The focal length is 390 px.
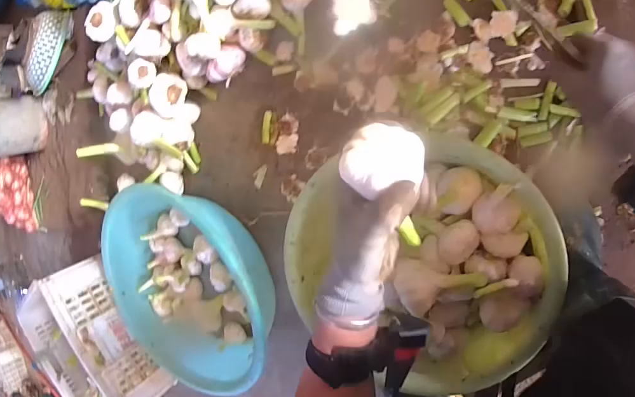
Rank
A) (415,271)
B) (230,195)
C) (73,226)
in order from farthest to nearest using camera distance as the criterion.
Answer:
1. (73,226)
2. (230,195)
3. (415,271)

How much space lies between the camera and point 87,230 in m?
0.91

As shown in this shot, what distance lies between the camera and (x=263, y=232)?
689 mm

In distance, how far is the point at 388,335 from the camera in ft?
1.07

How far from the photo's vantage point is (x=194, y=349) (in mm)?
746

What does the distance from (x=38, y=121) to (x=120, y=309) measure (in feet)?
1.86

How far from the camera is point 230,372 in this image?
2.299ft

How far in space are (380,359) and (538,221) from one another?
0.736 feet

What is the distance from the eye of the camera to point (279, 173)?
2.120 feet

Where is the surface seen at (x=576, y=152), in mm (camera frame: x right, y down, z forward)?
(334, -53, 428)

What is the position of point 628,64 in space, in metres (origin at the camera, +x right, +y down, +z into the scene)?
(0.253, -0.106, 0.233)

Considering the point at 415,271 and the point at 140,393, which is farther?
the point at 140,393

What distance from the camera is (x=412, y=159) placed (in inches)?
10.60

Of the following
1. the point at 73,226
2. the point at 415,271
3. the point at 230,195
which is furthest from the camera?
the point at 73,226

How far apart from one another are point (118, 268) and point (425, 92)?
2.225 ft

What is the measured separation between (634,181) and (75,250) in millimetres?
1458

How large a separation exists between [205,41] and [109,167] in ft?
1.71

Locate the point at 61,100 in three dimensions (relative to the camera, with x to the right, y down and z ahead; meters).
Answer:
(-0.713, -0.231, 0.878)

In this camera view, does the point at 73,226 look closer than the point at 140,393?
No

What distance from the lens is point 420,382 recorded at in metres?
0.48

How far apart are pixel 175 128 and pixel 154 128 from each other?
0.04 m

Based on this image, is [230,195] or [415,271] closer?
[415,271]

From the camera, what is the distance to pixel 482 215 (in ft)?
1.38
